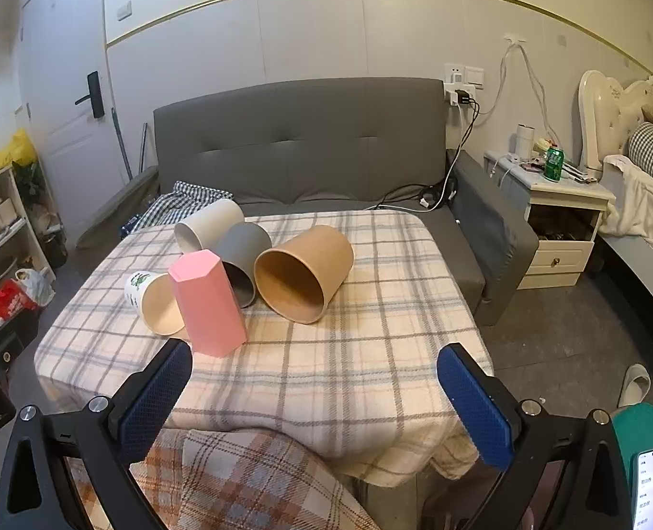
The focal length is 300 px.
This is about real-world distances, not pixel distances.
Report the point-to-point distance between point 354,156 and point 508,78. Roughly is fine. 767 mm.
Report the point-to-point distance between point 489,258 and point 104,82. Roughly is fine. 1768 mm.
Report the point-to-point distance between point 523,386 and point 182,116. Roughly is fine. 1547 mm.
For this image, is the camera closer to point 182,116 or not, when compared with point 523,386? Nope.
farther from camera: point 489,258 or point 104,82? Point 104,82.
